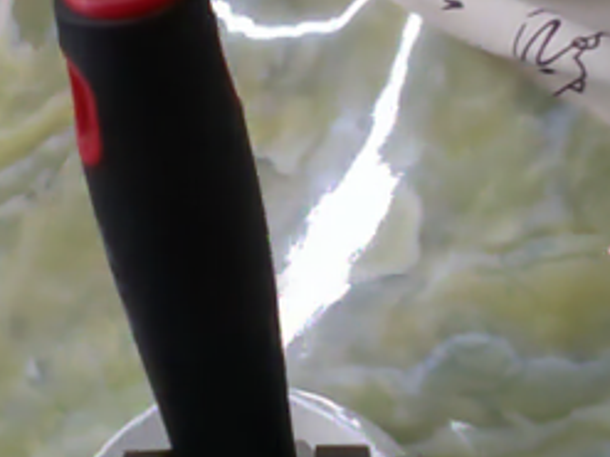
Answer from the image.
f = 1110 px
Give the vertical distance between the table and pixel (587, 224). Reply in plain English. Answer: Pixel (587, 224) is 0.0 centimetres above the table.
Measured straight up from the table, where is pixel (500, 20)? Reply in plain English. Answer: Relative to the table, the height of pixel (500, 20) is 2.8 centimetres.
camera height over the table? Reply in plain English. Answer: The lens's height over the table is 44.0 centimetres.
